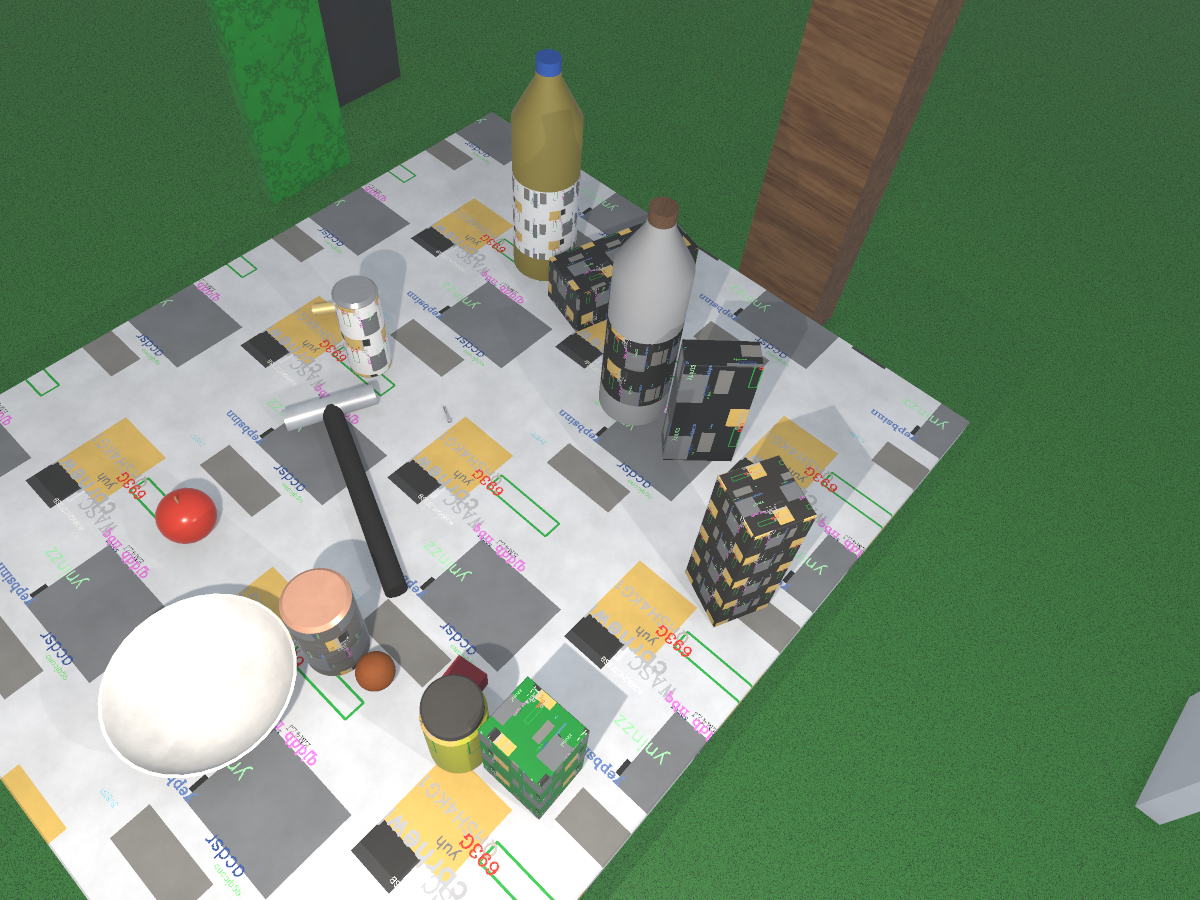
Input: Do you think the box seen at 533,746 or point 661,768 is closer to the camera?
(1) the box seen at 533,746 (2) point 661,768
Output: 1
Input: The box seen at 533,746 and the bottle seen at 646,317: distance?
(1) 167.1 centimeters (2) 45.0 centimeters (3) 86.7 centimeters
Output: 2
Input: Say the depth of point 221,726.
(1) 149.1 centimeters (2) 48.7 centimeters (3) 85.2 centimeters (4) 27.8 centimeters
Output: 3
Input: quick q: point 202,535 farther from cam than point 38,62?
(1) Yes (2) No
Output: 2
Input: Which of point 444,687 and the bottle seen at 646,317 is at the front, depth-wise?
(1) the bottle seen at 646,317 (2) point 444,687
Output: 2
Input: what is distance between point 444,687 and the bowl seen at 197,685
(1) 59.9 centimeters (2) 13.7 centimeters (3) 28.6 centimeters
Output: 3
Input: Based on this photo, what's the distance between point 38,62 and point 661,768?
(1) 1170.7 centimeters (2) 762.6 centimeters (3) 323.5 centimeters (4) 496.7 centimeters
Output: 3
